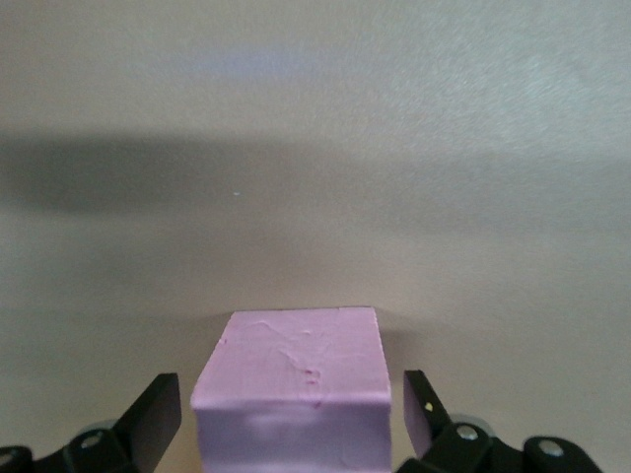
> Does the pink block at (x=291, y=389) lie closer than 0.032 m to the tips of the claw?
no
